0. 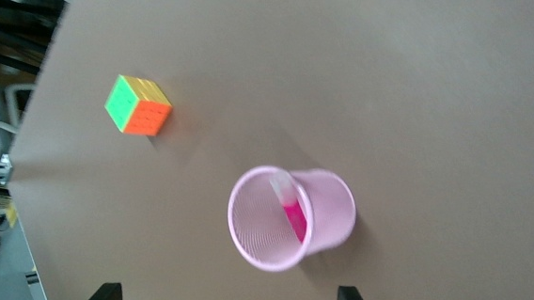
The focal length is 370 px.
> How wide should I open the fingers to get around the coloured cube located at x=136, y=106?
approximately 0.086 m
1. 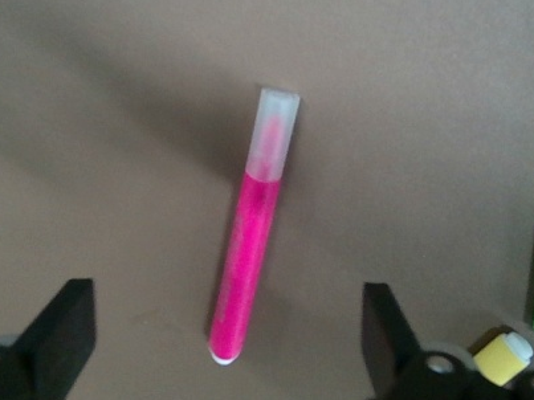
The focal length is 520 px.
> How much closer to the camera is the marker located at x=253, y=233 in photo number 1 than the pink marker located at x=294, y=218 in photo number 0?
0.126 m
